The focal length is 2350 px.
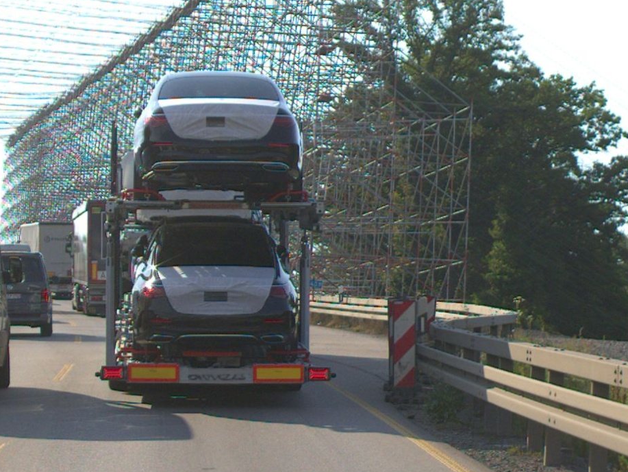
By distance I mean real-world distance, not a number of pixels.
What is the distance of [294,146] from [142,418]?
3286 millimetres

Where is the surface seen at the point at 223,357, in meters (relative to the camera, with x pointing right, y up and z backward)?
(-1.04, -1.39, -27.05)

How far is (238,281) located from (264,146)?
57.6 inches

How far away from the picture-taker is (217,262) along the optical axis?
25473 millimetres

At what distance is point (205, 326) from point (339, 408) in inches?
71.6

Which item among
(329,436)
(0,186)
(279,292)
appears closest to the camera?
(329,436)

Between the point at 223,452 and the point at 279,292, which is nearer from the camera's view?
the point at 223,452

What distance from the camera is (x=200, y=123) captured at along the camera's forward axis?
2526cm

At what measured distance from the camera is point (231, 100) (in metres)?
25.4

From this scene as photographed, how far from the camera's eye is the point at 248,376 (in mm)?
25464

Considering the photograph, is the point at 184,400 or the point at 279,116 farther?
the point at 184,400

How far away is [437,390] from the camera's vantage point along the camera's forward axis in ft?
90.5

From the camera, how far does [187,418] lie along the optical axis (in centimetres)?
2466

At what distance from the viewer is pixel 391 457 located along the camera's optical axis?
1945 centimetres

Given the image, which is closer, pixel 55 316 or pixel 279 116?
pixel 279 116

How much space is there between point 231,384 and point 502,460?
27.0 ft

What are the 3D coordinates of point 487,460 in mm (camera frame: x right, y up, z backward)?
(1413, -1811, -19063)

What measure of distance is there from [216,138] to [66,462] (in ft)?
23.8

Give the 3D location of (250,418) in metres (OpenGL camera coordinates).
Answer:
(-0.68, -1.94, -25.08)

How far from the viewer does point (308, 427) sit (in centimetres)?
2321

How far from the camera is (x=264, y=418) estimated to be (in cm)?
2481

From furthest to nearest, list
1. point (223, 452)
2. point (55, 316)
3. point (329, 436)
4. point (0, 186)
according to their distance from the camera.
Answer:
point (55, 316) > point (0, 186) > point (329, 436) > point (223, 452)

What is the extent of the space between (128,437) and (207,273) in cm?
441
